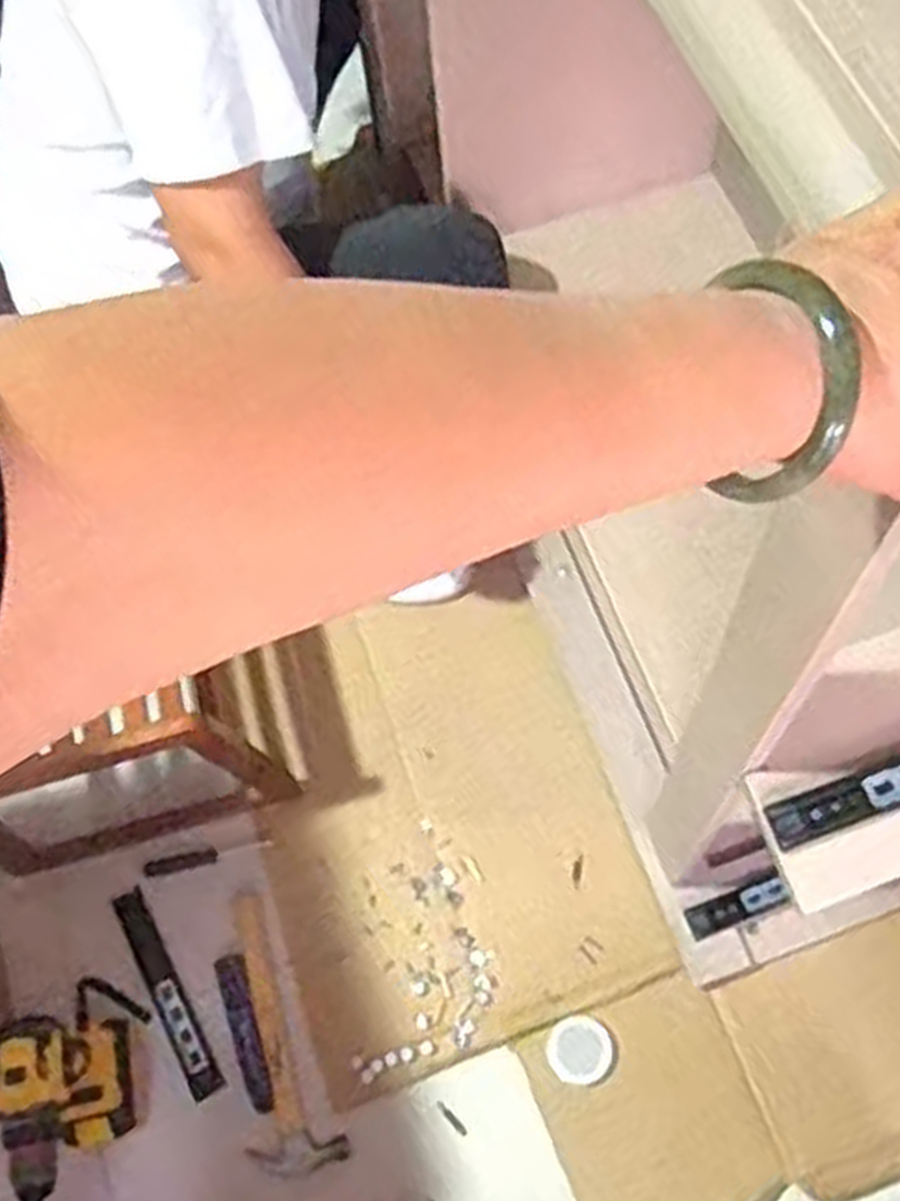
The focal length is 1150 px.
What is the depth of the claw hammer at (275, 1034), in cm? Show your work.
Edge pixels: (236, 894), (330, 1166)
Actual span parallel to the image plane: about 30.2 cm
Span in pixels = sqrt((330 - 236)^2 + (1166 - 894)^2) = 288 px
Depth = focal length * actual span / span in pixels = 1150 * 30.2 / 288 = 120.6 cm
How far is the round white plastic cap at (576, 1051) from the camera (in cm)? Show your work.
Edge pixels: (545, 1051), (617, 1051)
Actual span parallel to the image plane: about 7.5 cm
Span in pixels = 617 - 545 = 72 px
Depth = focal length * actual span / span in pixels = 1150 * 7.5 / 72 = 119.8 cm
